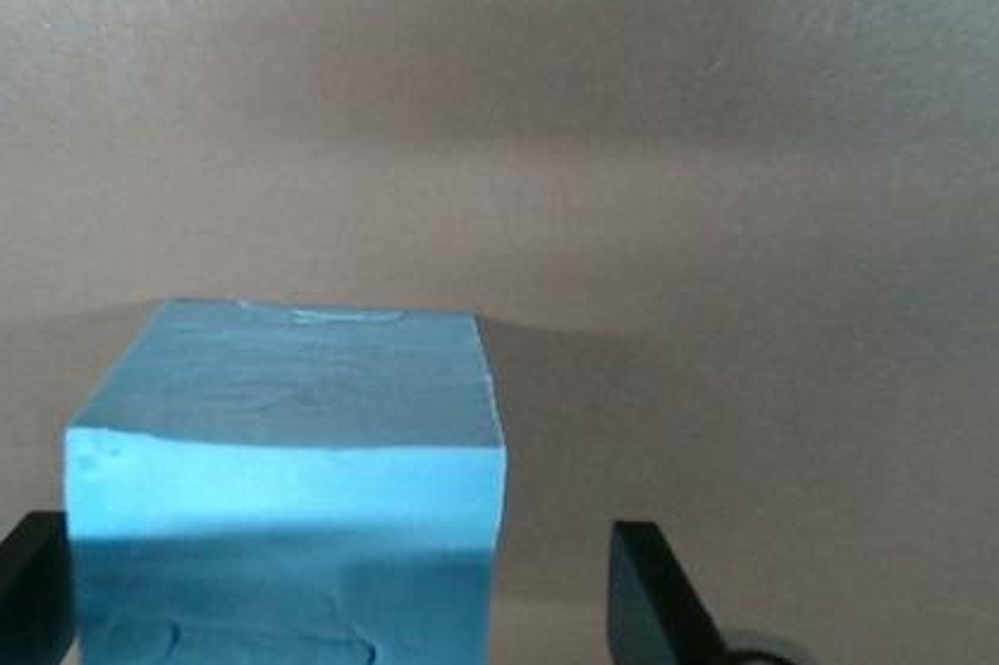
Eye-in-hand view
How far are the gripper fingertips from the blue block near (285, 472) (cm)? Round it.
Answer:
About 5 centimeters.
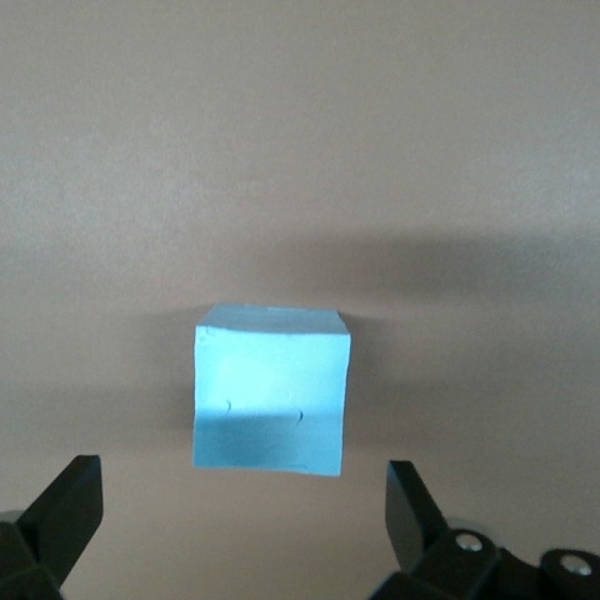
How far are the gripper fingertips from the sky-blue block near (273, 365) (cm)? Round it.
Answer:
About 5 centimeters.
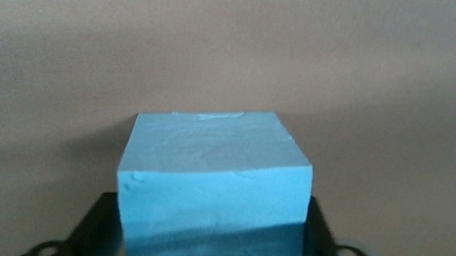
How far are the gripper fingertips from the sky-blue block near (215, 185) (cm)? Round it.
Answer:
About 5 centimeters.
